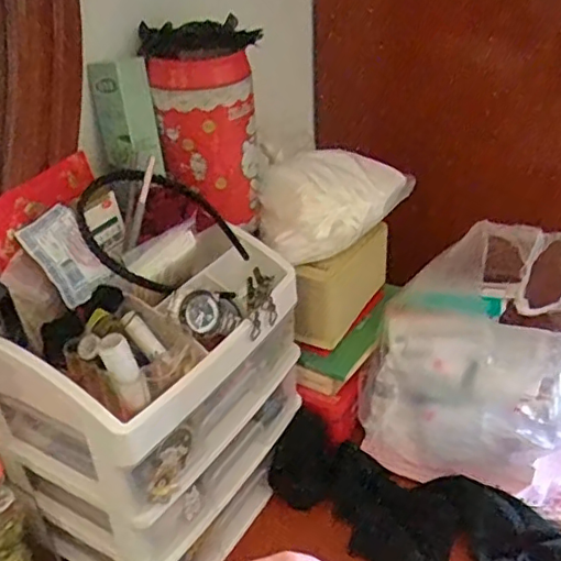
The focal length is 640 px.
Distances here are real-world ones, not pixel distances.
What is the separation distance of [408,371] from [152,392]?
301mm

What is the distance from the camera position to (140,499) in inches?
18.63

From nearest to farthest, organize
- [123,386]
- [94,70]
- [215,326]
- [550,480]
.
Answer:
[123,386]
[215,326]
[94,70]
[550,480]

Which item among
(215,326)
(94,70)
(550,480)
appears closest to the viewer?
(215,326)

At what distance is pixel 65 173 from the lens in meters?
0.531

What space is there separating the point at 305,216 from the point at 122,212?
0.561ft

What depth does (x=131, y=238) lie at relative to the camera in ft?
1.783

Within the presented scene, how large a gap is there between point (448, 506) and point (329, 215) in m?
0.303

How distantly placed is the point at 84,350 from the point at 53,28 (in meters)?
0.245

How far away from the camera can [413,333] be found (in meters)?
0.660

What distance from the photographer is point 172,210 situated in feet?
1.855

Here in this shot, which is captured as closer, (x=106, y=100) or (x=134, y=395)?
(x=134, y=395)

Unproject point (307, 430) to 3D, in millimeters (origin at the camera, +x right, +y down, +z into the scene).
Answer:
(28, 158, 672)

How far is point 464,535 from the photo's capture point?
1.955 ft

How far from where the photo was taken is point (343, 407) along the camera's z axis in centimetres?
66.9

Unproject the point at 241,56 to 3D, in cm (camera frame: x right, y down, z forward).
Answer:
(-3.6, -20.7, 59.3)

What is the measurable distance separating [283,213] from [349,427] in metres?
0.232

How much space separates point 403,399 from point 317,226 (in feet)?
0.688

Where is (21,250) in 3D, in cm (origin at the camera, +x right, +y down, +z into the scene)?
(-19.9, -2.3, 49.9)

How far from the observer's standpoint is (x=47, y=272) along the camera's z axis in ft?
1.633

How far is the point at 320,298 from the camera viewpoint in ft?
2.069

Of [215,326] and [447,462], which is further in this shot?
[447,462]

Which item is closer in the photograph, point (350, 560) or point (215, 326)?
point (215, 326)
